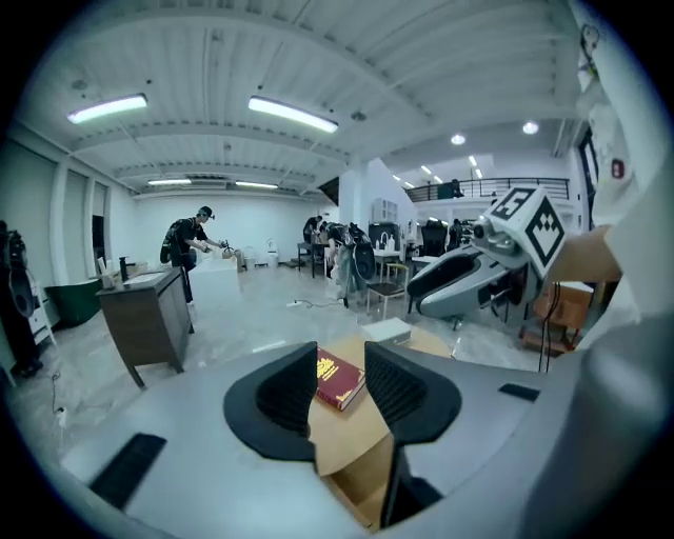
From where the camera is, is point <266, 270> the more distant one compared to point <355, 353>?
yes
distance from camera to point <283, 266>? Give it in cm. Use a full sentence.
The distance between the lens and point <283, 266> is 532 cm.
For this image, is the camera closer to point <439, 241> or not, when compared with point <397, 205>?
yes
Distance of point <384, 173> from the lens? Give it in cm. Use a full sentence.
The depth of point <384, 173> is 410 cm.
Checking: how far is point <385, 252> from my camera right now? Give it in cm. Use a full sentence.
Looking through the camera, point <385, 252> is about 242 cm away.
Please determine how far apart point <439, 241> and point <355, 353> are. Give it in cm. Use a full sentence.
The direct distance between point <439, 241> and point <355, 353> works out to 285 cm.
